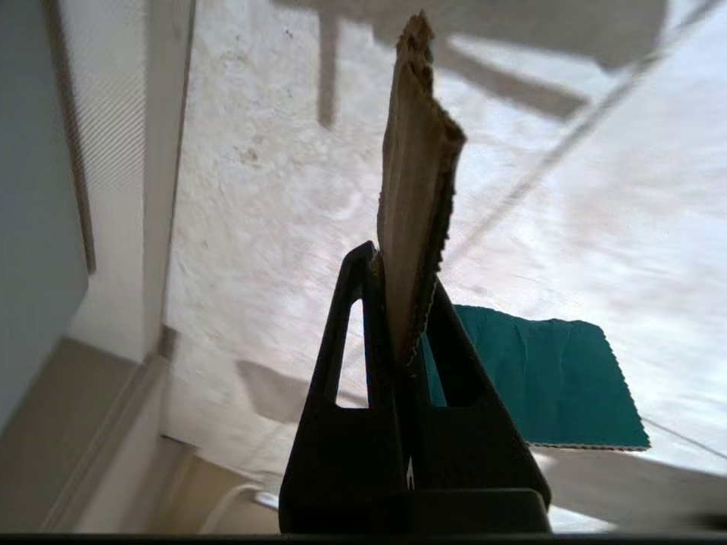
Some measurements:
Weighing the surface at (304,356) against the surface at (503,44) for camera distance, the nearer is the surface at (503,44).
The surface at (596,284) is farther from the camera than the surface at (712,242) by 3.3 cm.
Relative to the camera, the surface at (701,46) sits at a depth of 14.5 cm.
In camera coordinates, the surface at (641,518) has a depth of 42.4 cm.
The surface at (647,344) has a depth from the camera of 25.1 cm.
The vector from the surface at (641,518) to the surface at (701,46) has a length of 41.6 cm.
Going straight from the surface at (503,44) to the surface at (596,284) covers 12.2 cm.
